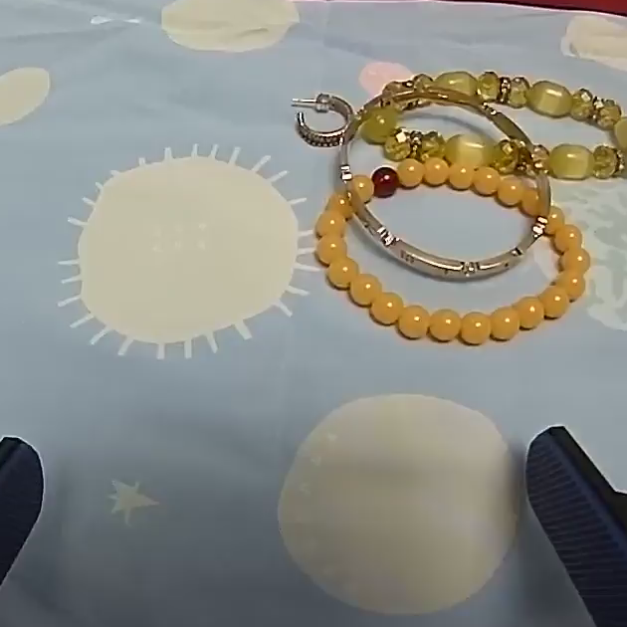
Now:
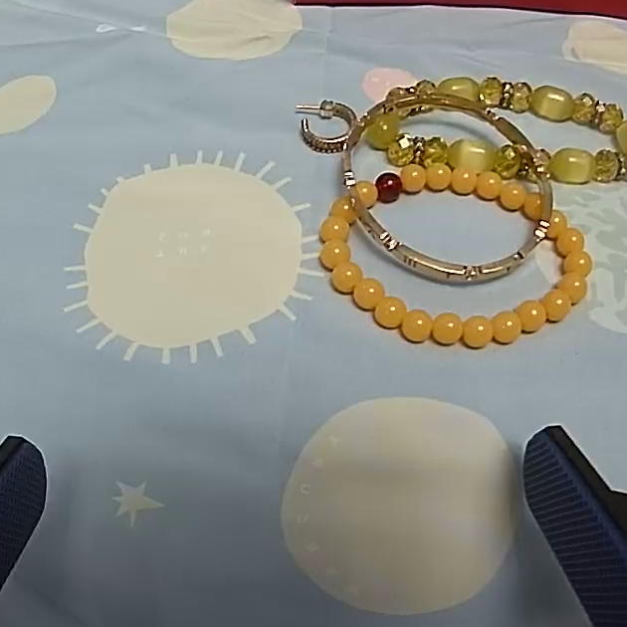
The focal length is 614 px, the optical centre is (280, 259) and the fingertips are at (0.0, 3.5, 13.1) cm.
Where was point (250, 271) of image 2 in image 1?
[246, 265]
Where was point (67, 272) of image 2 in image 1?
[61, 266]
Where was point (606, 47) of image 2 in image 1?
[605, 43]
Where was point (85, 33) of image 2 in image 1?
[79, 25]
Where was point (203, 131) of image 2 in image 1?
[199, 125]
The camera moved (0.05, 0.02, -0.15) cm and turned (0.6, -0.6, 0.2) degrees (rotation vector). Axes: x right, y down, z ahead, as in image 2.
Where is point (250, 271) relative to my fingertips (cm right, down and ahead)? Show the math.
In image 1: (246, 265)
Lens distortion: small
Without the rotation = (246, 265) rotated by (-0.6, 0.6, -0.2) degrees = (252, 272)
Shift in x = 252 - 250 = 2 px, too small to triangulate
Estimated depth ≈ 15.7 cm
Right of the camera = (x - centre x) * depth / focal length = (250 - 280) * 15.7 / 614 = -0.8 cm
Down from the camera = (y - centre y) * depth / focal length = (271 - 259) * 15.7 / 614 = 0.3 cm
From the fingertips = (right, down, depth) - fingertips = (-0.8, 0.3, 15.7) - (0.0, 3.5, 13.1) = (-0.8, -3.2, 2.6) cm
Would the fingertips close on that exact spot? no
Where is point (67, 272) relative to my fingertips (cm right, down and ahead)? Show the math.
In image 1: (61, 266)
Lens distortion: small
Without the rotation = (61, 266) rotated by (-0.6, 0.6, -0.2) degrees = (68, 273)
Shift in x = 68 - 67 = 1 px, too small to triangulate
Estimated depth ≈ 16.3 cm
Right of the camera ≈ -5.9 cm
Down from the camera ≈ 0.3 cm
From the fingertips = (right, down, depth) - fingertips = (-5.9, 0.3, 16.3) - (0.0, 3.5, 13.1) = (-5.9, -3.2, 3.2) cm
Would the fingertips close on that exact spot? no
